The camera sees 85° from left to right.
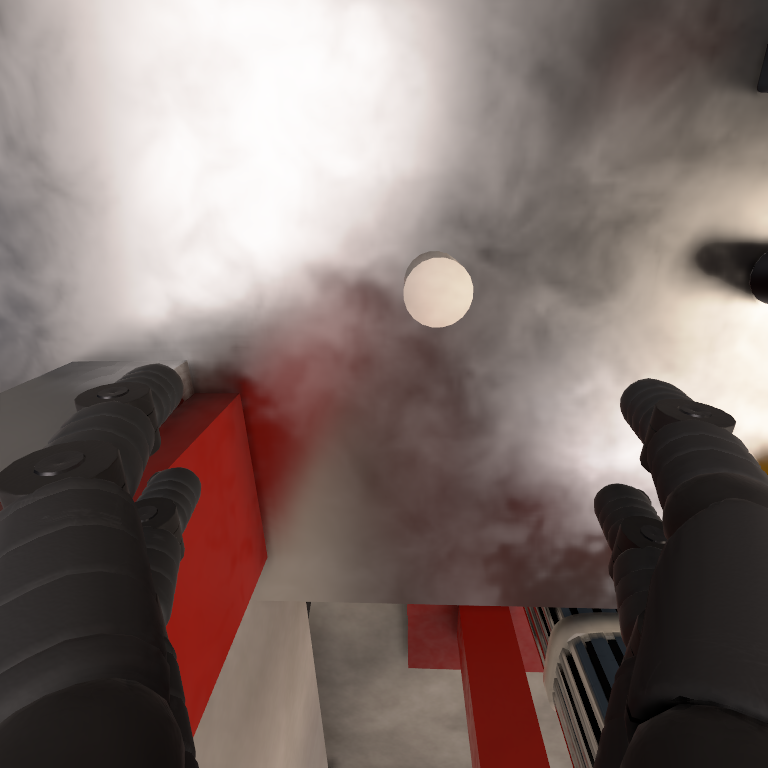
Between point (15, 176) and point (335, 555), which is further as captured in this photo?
point (335, 555)

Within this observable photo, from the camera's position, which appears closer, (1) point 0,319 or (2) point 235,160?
(2) point 235,160

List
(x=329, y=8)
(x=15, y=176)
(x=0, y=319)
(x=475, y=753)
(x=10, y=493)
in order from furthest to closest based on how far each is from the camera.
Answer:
(x=475, y=753) → (x=0, y=319) → (x=15, y=176) → (x=329, y=8) → (x=10, y=493)

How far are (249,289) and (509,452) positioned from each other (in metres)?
0.255

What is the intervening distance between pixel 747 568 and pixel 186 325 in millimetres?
359

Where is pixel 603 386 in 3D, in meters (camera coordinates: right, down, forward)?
(0.177, 0.002, 0.340)

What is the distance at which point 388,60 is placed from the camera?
26.7 centimetres

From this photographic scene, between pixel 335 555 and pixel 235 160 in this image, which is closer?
pixel 235 160

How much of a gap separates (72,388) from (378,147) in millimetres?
271

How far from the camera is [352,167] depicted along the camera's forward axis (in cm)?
29.0

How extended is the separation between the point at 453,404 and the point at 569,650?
587 millimetres

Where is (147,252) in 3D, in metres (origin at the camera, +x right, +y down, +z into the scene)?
(-0.179, -0.100, 0.319)

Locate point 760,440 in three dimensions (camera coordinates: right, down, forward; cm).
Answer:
(31.3, 4.7, 35.0)

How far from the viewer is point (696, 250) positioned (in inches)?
11.75

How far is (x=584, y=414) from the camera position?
0.349 metres

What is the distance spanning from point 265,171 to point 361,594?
0.399m

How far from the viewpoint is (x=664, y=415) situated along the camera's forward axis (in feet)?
0.326

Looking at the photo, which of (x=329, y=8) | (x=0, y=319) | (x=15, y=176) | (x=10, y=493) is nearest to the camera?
(x=10, y=493)

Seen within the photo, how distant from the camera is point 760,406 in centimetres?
33.9

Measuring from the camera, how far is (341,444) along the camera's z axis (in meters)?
0.372

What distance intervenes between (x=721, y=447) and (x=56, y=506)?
4.61 inches

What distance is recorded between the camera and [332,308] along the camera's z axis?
0.328 m

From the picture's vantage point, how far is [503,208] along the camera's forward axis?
0.295 metres
